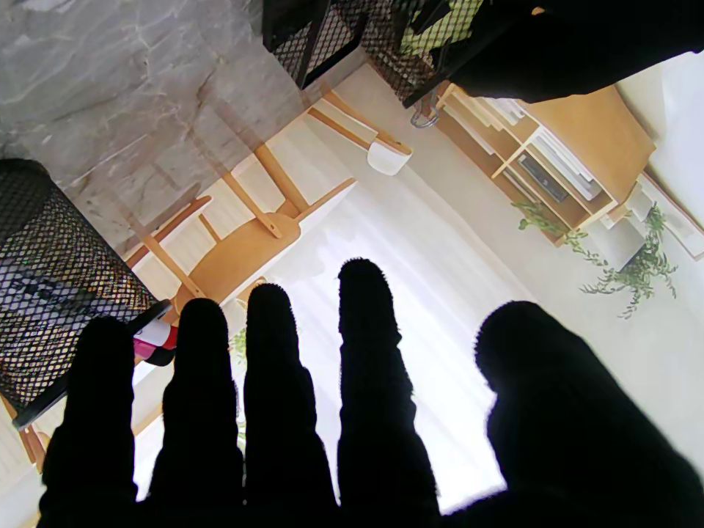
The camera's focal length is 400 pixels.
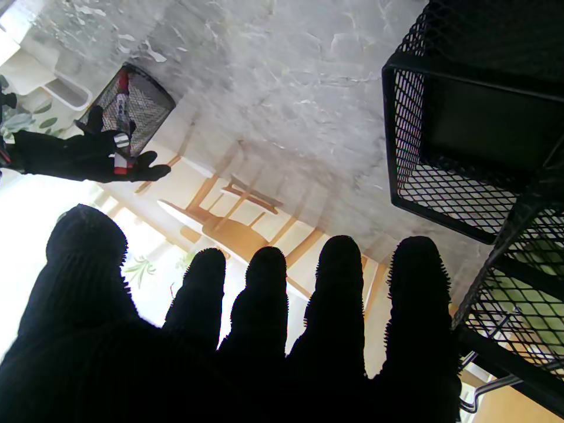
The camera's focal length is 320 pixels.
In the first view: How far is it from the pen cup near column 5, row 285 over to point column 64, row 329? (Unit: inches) 1.2 inches
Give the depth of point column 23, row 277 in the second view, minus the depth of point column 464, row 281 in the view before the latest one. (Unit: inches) 5.7 inches
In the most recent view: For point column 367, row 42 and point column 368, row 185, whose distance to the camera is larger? point column 368, row 185
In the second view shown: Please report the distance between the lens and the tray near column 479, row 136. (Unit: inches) 6.5 inches
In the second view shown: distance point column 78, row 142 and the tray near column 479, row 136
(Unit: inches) 14.7 inches
